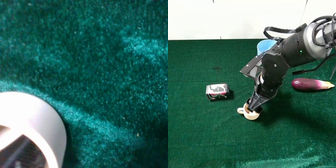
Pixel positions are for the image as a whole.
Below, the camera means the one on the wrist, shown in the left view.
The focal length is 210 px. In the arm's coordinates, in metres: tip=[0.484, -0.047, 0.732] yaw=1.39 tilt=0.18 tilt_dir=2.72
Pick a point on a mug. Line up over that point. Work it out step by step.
Mug: at (35, 116)
Going straight down, the gripper lands at: (118, 133)
Error right in the picture ≈ -0.040 m
Error up in the picture ≈ 0.022 m
Picture right, in the arm's axes = (cos(yaw), sin(yaw)) = (cos(1.39), sin(1.39)) = (0.180, 0.984)
Picture up, in the arm's axes = (-sin(yaw), cos(yaw)) = (-0.984, 0.180)
Move = error right × picture right + error up × picture up = -0.040 × (0.180, 0.984) + 0.022 × (-0.984, 0.180) = (-0.029, -0.035) m
New position = tip + move = (0.484, -0.047) + (-0.029, -0.035) = (0.455, -0.082) m
Length of the move = √((-0.029)² + (-0.035)²) = 0.045 m
Already lined up (within 0.02 m)? 0.045 ≥ 0.02, so no
